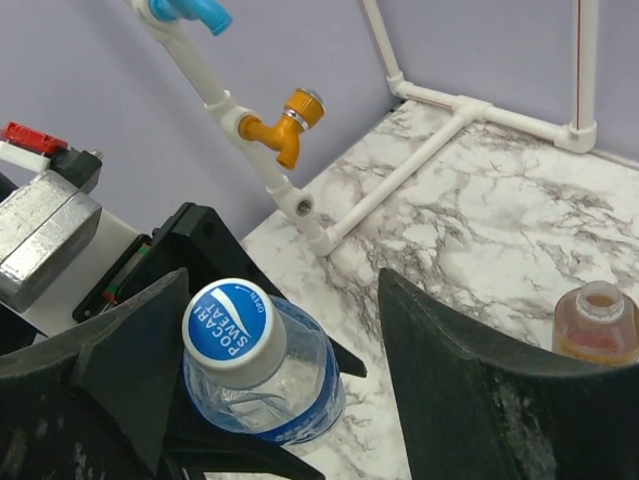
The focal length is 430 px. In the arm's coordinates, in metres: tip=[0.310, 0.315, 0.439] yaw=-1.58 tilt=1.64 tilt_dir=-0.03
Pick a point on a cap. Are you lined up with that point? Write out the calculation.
Cap: pixel (233, 330)
Going straight down, the gripper lands at: (313, 321)
Error right in the picture ≈ -0.010 m
Error up in the picture ≈ -0.024 m
Picture right, in the arm's axes = (cos(yaw), sin(yaw)) = (cos(-1.58), sin(-1.58)) = (-0.009, -1.000)
Picture up, in the arm's axes = (-sin(yaw), cos(yaw)) = (1.000, -0.009)
Move = error right * picture right + error up * picture up = -0.010 * (-0.009, -1.000) + (-0.024) * (1.000, -0.009) = (-0.024, 0.010) m
Goal = tip + move = (0.310, 0.315) + (-0.024, 0.010) = (0.286, 0.325) m
Length of the move = sqrt((-0.024)^2 + 0.010^2) = 0.026 m
Lined up (within 0.02 m)? 0.026 >= 0.02, so no
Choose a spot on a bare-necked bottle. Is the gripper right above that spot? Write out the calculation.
Bare-necked bottle: pixel (597, 329)
Going straight down, the gripper lands at: (313, 321)
Error right in the picture ≈ 0.152 m
Error up in the picture ≈ 0.082 m
Picture right, in the arm's axes = (cos(yaw), sin(yaw)) = (cos(-1.58), sin(-1.58)) = (-0.009, -1.000)
Picture up, in the arm's axes = (-sin(yaw), cos(yaw)) = (1.000, -0.009)
Move = error right * picture right + error up * picture up = 0.152 * (-0.009, -1.000) + 0.082 * (1.000, -0.009) = (0.081, -0.153) m
Goal = tip + move = (0.310, 0.315) + (0.081, -0.153) = (0.391, 0.162) m
Length of the move = sqrt(0.081^2 + (-0.153)^2) = 0.173 m
Lined up (within 0.02 m)? 0.173 >= 0.02, so no
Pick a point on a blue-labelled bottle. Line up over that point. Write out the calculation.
Blue-labelled bottle: pixel (263, 378)
Going straight down, the gripper lands at: (313, 321)
Error right in the picture ≈ -0.009 m
Error up in the picture ≈ -0.031 m
Picture right, in the arm's axes = (cos(yaw), sin(yaw)) = (cos(-1.58), sin(-1.58)) = (-0.009, -1.000)
Picture up, in the arm's axes = (-sin(yaw), cos(yaw)) = (1.000, -0.009)
Move = error right * picture right + error up * picture up = -0.009 * (-0.009, -1.000) + (-0.031) * (1.000, -0.009) = (-0.031, 0.009) m
Goal = tip + move = (0.310, 0.315) + (-0.031, 0.009) = (0.279, 0.324) m
Length of the move = sqrt((-0.031)^2 + 0.009^2) = 0.032 m
Lined up to begin with (within 0.02 m)? 0.032 >= 0.02, so no
